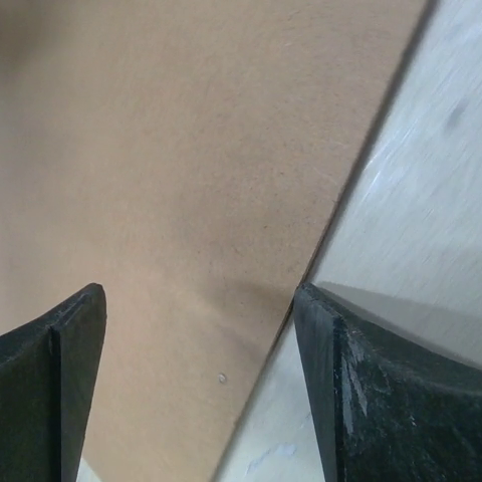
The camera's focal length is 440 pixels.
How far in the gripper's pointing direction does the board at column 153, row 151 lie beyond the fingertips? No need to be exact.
7 centimeters
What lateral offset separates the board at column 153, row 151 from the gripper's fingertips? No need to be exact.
Left 2 centimeters
